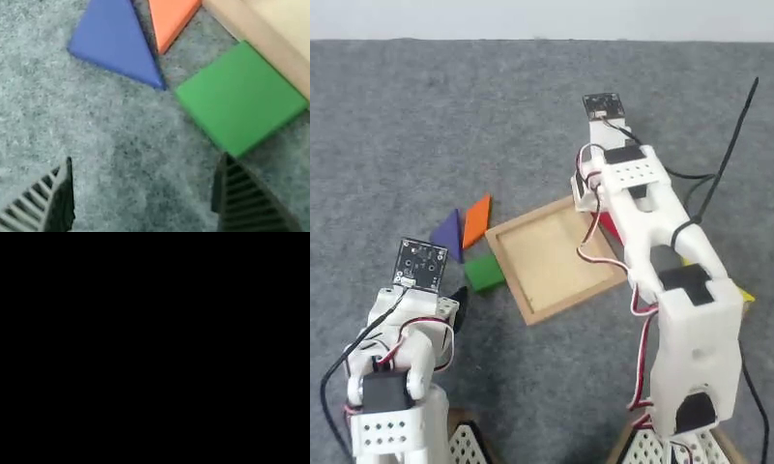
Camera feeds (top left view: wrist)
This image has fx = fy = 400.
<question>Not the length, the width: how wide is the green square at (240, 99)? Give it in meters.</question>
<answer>0.037</answer>
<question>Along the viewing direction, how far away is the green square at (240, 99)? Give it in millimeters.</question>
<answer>153</answer>
